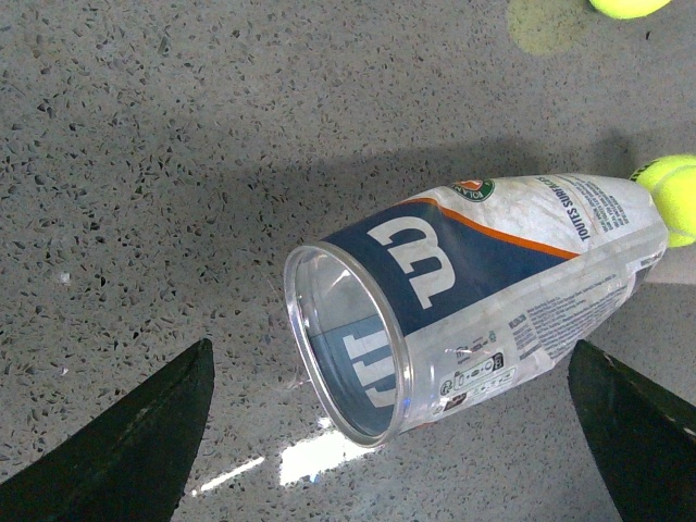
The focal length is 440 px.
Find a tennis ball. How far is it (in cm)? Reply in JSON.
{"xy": [668, 176], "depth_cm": 29.4}
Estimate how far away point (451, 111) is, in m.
0.247
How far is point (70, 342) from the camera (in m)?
0.146
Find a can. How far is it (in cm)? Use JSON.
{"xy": [452, 296], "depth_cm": 13.7}
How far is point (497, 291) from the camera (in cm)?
14.8
